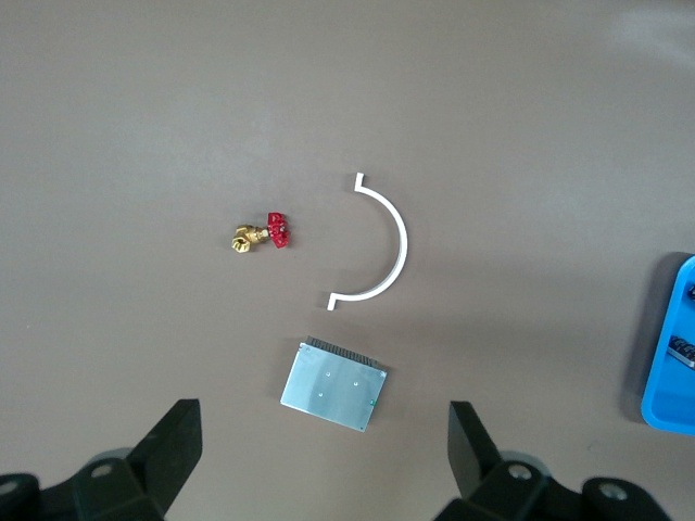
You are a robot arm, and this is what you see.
Question: Along the viewing direction, how far away is the small grey metal box at (x=332, y=385) (cm)?
Answer: That's 60.3 cm.

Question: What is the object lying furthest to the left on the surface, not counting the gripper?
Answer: A small brass valve with a red handle

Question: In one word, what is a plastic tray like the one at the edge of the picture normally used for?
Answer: Storage

Question: Which one is closer to the lens, point (x=654, y=68) or point (x=616, y=480), in this image?
Answer: The nearer one is point (x=616, y=480).

Question: what is distance of the white curved plastic bracket at (x=403, y=242) to the camera
(in cm)
Answer: 59.2 cm.

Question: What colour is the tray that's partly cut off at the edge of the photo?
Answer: Bright blue

